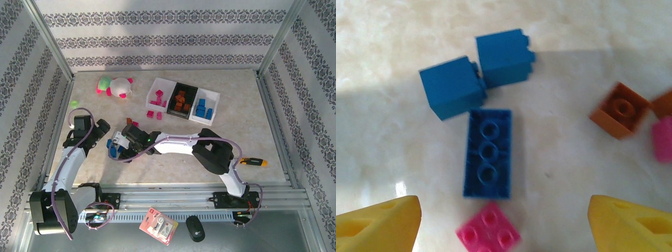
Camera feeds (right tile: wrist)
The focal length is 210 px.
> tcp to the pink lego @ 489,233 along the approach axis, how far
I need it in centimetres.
2.0 centimetres
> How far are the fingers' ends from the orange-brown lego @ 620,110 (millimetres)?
125 millimetres
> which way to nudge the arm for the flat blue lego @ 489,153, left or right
left
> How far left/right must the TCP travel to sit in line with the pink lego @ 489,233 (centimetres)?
left by 1.0 centimetres
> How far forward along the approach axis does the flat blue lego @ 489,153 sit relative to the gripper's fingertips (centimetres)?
5.8 centimetres
